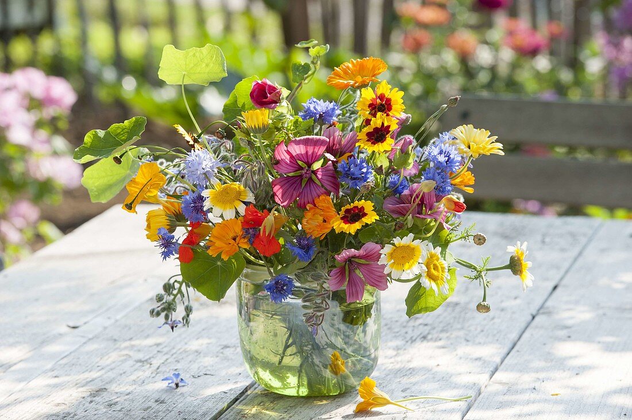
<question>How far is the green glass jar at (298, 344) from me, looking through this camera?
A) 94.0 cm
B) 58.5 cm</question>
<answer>A)</answer>
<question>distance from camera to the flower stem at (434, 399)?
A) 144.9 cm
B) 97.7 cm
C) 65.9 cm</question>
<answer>B)</answer>
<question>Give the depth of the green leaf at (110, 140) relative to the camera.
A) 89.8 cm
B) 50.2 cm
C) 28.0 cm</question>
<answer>A)</answer>
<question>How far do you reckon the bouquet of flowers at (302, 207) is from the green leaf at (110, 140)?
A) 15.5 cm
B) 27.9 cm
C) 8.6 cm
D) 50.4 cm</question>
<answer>A)</answer>
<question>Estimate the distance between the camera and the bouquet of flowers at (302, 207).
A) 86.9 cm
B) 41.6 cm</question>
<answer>A)</answer>
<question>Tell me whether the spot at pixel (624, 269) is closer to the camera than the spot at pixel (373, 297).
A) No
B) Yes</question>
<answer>A)</answer>
